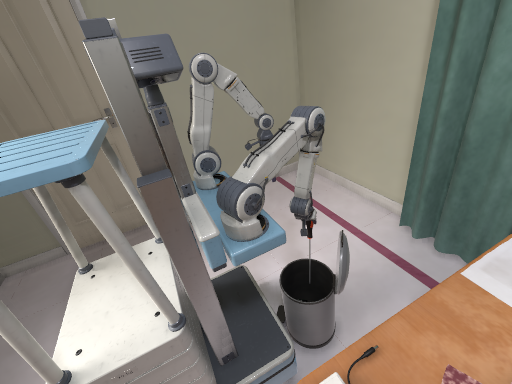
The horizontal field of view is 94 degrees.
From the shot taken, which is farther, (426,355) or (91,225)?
(91,225)

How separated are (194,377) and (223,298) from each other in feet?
1.475

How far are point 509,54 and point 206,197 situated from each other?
51.75 inches

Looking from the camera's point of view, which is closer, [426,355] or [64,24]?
[426,355]

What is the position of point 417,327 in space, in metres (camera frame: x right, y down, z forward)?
(0.313, 0.263, 0.465)

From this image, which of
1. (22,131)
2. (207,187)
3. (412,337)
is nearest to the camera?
(412,337)

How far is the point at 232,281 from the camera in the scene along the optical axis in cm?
129.8

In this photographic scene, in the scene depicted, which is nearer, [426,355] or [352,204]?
[426,355]

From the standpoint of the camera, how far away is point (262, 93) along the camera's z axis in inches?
91.19

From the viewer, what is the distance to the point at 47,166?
0.412m

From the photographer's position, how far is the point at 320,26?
194.2cm

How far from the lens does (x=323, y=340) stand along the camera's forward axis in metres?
1.130

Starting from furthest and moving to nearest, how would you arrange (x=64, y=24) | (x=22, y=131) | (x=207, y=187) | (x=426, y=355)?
(x=22, y=131)
(x=64, y=24)
(x=207, y=187)
(x=426, y=355)

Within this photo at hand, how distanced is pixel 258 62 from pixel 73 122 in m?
1.583

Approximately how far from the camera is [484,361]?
0.404 metres

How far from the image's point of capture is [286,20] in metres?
2.147

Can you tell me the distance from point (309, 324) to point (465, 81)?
134.0 centimetres

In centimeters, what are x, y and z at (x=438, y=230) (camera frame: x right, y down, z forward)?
(111.7, 23.6, 147.0)

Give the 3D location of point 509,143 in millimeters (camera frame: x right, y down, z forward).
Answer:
(1105, -211, 1047)

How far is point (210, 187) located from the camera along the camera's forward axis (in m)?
0.954

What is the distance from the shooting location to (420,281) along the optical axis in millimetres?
1362

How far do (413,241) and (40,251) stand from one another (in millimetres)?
2914

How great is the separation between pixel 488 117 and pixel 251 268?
1.483 meters
